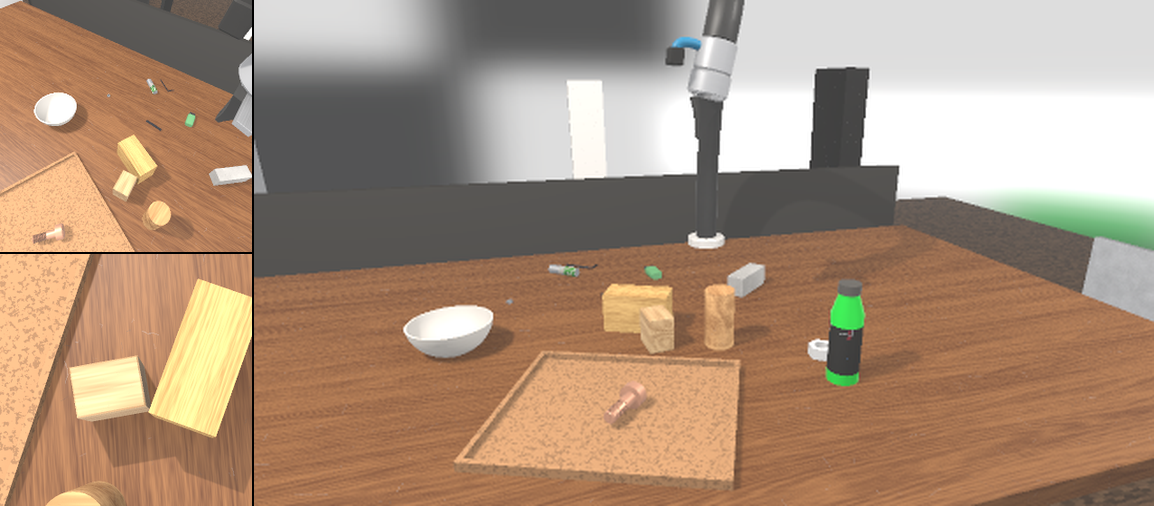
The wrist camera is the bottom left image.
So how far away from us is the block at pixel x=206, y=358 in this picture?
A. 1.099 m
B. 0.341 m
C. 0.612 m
B

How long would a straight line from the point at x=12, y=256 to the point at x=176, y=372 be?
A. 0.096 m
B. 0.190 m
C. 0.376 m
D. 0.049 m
B

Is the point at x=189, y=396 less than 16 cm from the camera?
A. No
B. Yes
A

